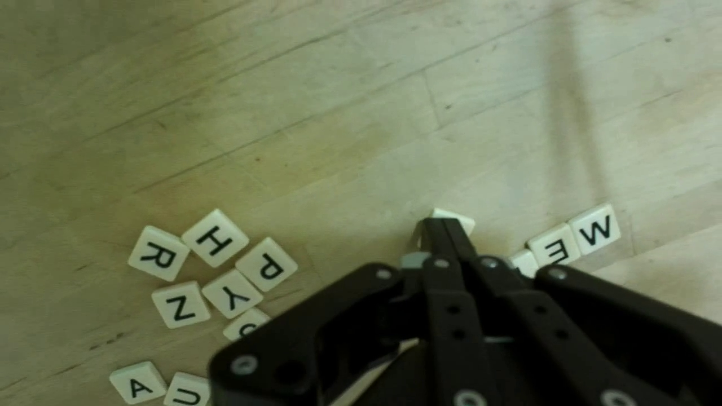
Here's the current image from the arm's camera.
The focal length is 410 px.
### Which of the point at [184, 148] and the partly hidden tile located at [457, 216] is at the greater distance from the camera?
partly hidden tile located at [457, 216]

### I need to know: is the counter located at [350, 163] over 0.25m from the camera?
no

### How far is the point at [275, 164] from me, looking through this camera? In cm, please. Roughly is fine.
16

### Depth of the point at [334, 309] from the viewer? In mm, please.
104

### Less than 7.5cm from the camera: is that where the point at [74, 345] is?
no

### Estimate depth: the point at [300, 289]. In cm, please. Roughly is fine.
18

